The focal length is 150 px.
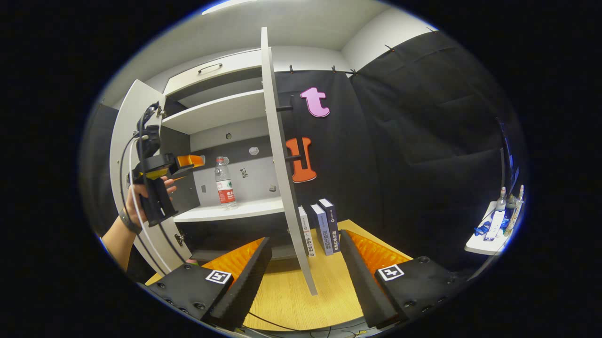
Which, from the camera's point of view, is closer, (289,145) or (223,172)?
(223,172)

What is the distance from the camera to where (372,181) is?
3.079ft

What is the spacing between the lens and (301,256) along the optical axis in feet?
0.744

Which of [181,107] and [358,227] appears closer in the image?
[181,107]

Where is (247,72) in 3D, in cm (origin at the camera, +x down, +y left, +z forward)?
(-44.9, 21.5, 44.0)

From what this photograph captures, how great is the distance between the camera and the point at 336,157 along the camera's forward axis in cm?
92.2

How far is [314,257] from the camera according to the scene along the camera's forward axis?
60.8 centimetres

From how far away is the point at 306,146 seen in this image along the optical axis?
892mm

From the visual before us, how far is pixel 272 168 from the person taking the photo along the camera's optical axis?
2.354 ft

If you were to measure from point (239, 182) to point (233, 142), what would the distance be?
0.227 metres

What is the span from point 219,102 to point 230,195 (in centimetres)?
39.6

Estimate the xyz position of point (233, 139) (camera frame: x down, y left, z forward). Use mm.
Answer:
(-191, 338, 683)

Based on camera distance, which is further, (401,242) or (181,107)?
(401,242)

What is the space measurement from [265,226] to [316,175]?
0.454 m

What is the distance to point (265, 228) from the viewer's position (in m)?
0.754

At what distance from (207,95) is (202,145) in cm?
29.9

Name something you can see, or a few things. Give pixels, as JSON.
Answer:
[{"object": "wood-grain worktop", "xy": [291, 295]}]

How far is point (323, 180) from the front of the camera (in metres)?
0.916
